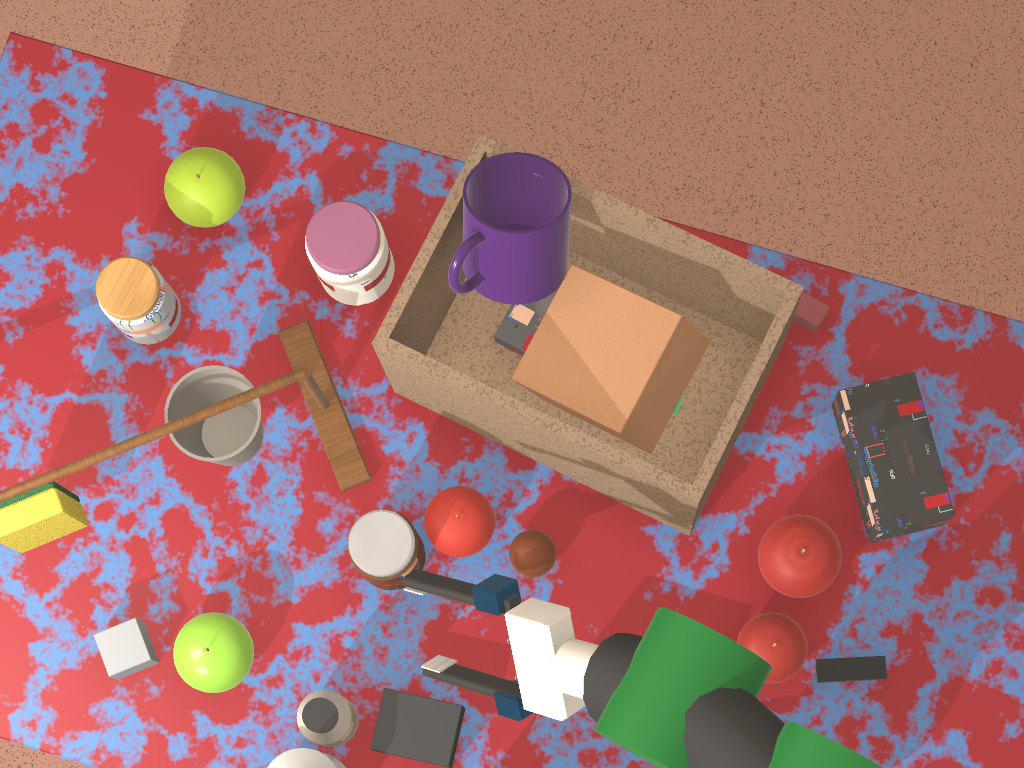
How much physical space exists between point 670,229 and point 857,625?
416mm

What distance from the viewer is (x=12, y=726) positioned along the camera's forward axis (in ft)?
7.13

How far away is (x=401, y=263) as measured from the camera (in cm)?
224.0

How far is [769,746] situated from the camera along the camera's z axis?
1746mm

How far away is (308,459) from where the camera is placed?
220.8cm

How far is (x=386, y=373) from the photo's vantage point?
212.6 centimetres

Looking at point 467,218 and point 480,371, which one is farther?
point 480,371

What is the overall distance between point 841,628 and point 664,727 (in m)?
0.42

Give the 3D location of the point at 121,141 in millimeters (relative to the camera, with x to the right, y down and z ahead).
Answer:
(-367, -228, 2272)

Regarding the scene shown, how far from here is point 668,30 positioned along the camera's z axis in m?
2.97

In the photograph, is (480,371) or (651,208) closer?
(480,371)

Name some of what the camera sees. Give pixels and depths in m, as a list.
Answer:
- block (851, 669): 2.142 m
- sponge (40, 517): 2.062 m

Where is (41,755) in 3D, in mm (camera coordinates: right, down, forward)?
(-552, 436, 2835)

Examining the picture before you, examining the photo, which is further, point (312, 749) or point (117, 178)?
point (117, 178)

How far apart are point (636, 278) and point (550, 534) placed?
24.6cm

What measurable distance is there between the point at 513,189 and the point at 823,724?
552mm

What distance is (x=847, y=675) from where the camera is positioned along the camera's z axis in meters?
2.14

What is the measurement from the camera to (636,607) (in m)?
2.17
